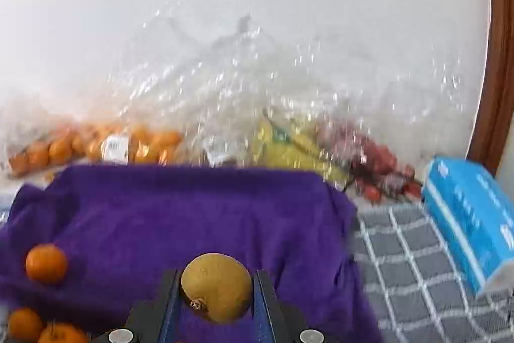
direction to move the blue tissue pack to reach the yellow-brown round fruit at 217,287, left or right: left
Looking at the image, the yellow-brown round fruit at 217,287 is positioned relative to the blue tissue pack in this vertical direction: down.
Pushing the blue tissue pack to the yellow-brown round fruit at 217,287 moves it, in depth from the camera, closer
